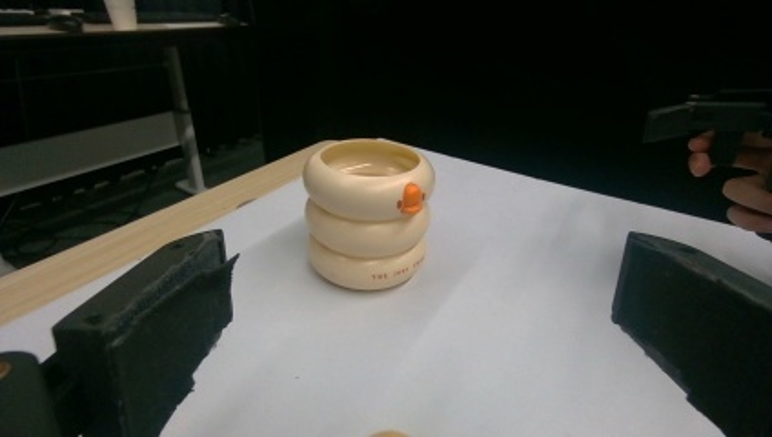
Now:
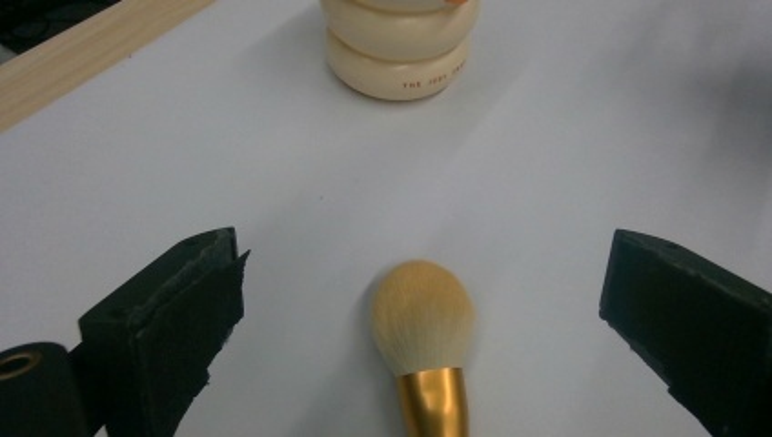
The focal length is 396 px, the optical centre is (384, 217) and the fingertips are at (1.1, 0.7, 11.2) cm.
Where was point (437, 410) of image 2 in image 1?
out of view
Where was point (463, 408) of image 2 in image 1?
out of view
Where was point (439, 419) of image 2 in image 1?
out of view
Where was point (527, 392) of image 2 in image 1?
out of view
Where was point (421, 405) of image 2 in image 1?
out of view
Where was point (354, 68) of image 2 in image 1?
[331, 265]
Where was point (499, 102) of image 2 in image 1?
[457, 289]
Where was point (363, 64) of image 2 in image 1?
[339, 261]
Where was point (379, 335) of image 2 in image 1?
out of view
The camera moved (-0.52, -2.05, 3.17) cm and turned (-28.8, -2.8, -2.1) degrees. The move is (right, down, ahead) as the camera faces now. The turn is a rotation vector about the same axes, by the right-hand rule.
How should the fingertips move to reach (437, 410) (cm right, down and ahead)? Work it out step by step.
In image 1: out of view, so can't triangulate
Depth by eye ≈ 15.8 cm
Right of the camera = (x − centre x) × depth ÷ focal length = (437 − 384) × 15.8 ÷ 396 = 2.1 cm
Down from the camera = (y − centre y) × depth ÷ focal length = (410 − 217) × 15.8 ÷ 396 = 7.7 cm
From the fingertips = (right, down, depth) − fingertips = (2.1, 7.7, 15.8) − (1.1, 0.7, 11.2) = (1.0, 7.0, 4.6) cm
Would the fingertips close on that exact spot? no
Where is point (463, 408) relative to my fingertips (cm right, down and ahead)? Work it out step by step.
In image 1: out of view, so can't triangulate
Depth by eye ≈ 16.3 cm
Right of the camera = (x − centre x) × depth ÷ focal length = (463 − 384) × 16.3 ÷ 396 = 3.3 cm
Down from the camera = (y − centre y) × depth ÷ focal length = (408 − 217) × 16.3 ÷ 396 = 7.9 cm
From the fingertips = (right, down, depth) − fingertips = (3.3, 7.9, 16.3) − (1.1, 0.7, 11.2) = (2.2, 7.2, 5.1) cm
Would the fingertips close on that exact spot? no
